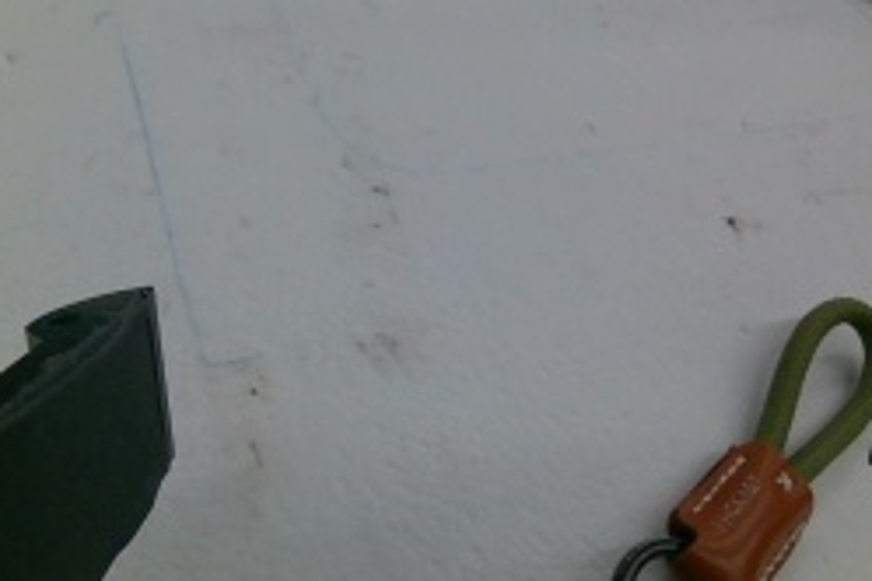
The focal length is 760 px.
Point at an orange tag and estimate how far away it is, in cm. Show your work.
Location: (740, 516)
Opposite edges: (700, 483), (782, 564)
Size in pixels = √((782 - 700)² + (564 - 483)²) = 115 px
Actual size ≈ 2.4 cm
Distance = focal length × actual size / size in pixels = 760 × 2.4 / 115 = 15.9 cm
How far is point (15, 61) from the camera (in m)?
0.23
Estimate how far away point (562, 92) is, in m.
0.28
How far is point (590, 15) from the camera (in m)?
0.32
